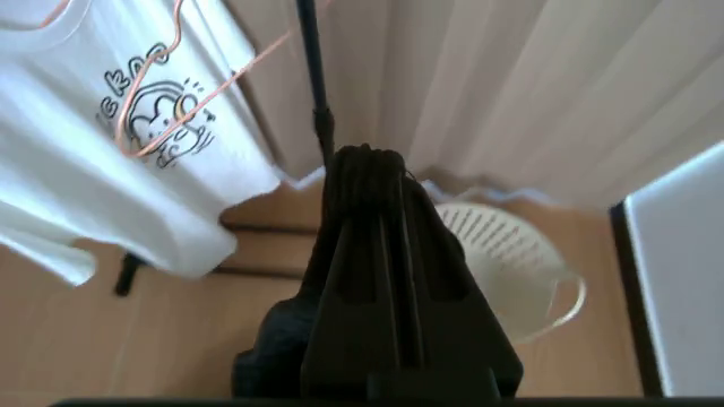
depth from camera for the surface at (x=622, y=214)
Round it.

125cm

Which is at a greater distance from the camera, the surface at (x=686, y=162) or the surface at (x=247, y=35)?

the surface at (x=686, y=162)

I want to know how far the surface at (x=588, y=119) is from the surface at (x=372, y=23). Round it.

58cm

